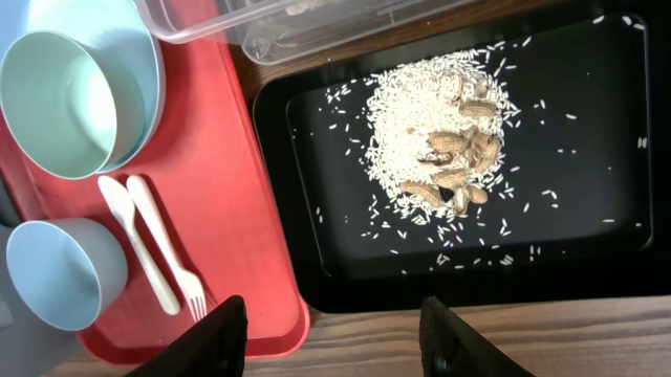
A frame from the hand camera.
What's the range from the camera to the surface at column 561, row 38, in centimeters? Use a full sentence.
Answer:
The distance from the camera to the surface at column 561, row 38 is 22.2 centimeters.
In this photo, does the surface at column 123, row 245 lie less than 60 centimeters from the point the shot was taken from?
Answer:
Yes.
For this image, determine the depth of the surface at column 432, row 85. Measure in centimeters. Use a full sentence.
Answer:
The camera sees the surface at column 432, row 85 at a depth of 24.5 centimeters.
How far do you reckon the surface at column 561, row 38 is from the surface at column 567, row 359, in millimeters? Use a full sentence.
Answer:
The surface at column 561, row 38 and the surface at column 567, row 359 are 243 millimeters apart.
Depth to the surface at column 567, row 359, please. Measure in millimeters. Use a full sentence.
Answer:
The distance from the camera to the surface at column 567, row 359 is 268 millimeters.
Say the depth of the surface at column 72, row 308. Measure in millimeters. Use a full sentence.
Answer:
The z-distance from the camera to the surface at column 72, row 308 is 363 millimeters.
